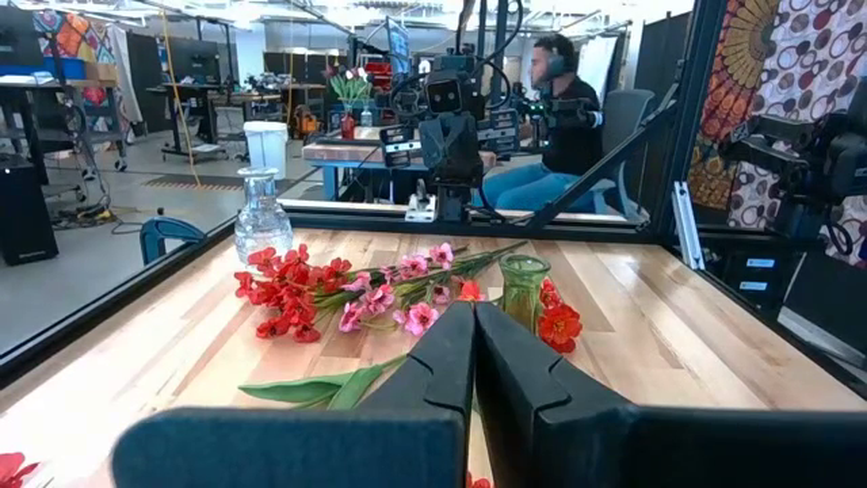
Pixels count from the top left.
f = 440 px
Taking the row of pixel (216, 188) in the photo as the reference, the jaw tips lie below it.
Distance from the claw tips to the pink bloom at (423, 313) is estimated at 35 cm.
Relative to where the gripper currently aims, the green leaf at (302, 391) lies 12 cm left and 17 cm down.
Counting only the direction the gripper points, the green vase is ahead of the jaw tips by 19 cm.
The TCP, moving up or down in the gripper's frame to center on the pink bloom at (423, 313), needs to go 16 cm down.
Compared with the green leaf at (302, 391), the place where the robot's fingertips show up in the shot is higher.
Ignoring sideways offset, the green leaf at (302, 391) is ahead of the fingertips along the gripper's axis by 19 cm.
